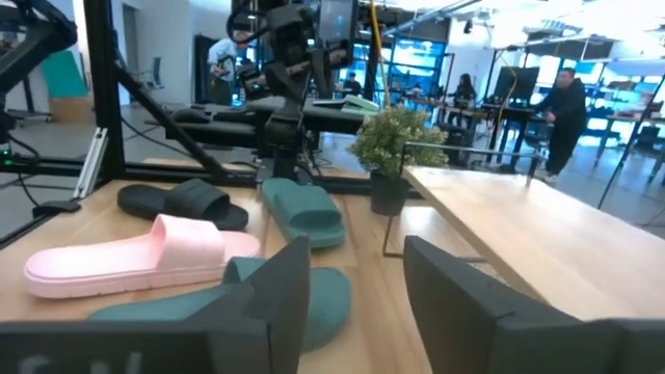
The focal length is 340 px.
Prompt: I'd like to know which is nearer the camera: the spot at pixel x=387, y=131 or the spot at pixel x=196, y=63.
Response: the spot at pixel x=387, y=131

Prompt: For this image, determine the depth of the spot at pixel x=219, y=134.
Response: 107 cm

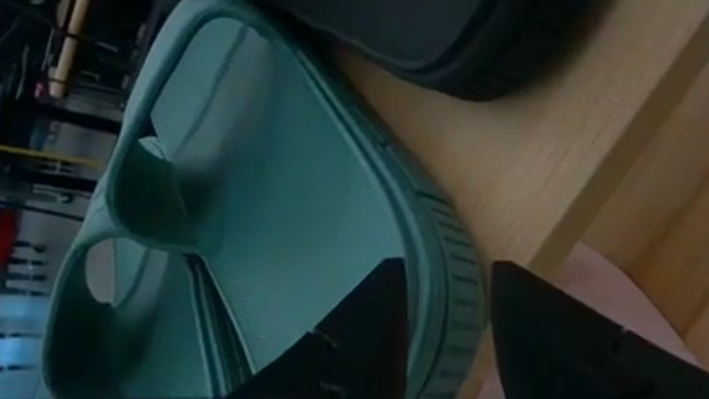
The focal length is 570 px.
Prompt: I'd like to know which is nearer the camera: the spot at pixel x=21, y=39 or the spot at pixel x=615, y=254.
Response: the spot at pixel x=615, y=254

Prompt: For this image, determine the depth of the spot at pixel x=520, y=140.
Response: 15 cm

